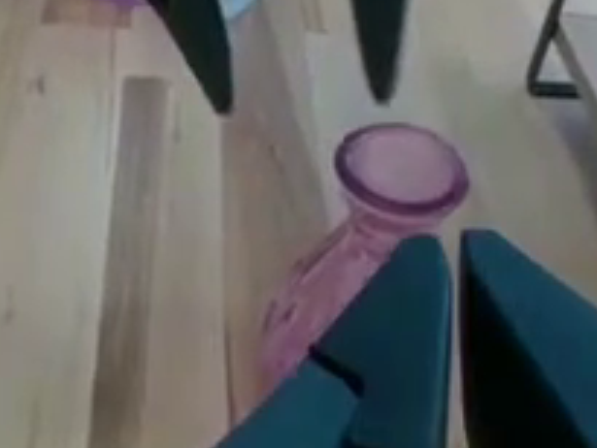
How much distance separates the camera from point <327, 18>?
50.7 centimeters.
From where this photo was taken, how far away is point <246, 126>?
43.4 centimeters.
Along the viewing direction, how far away is point <36, 97>?
43.0 centimeters.
For point <167, 71> and point <144, 423>, how much farther from the camera is the first?
13.3 centimeters.
Which is nearest the camera out of point <74, 376> and point <508, 39>?
Point <74, 376>.
How far is it from point <144, 423> over to point <36, 97>?
17.6 centimeters.
Not the pixel distance, the real one: how far is point <246, 126> from point <74, 376>?
15.0 centimeters.
